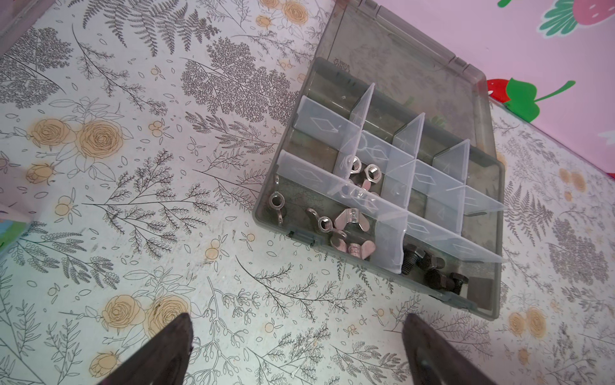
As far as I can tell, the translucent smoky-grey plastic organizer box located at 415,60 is 14.7 inches from the camera.
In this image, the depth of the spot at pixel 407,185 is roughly 9.5 inches.
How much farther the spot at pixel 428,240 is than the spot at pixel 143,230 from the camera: 2.7 inches.
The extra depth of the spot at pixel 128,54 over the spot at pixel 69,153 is 1.4 inches.
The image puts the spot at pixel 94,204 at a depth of 8.2 inches.
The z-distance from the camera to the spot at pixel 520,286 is 12.9 inches.
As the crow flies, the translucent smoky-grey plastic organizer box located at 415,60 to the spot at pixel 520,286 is 14.9 inches.
